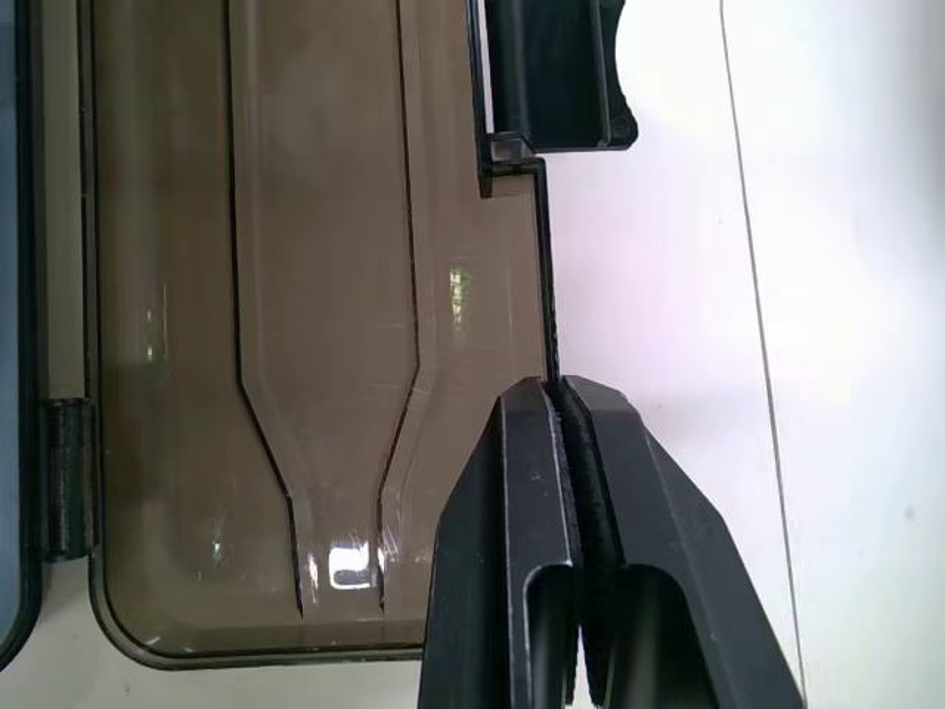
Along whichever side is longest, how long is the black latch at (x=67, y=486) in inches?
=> 1.3 in
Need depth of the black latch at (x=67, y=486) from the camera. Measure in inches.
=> 4.8 in
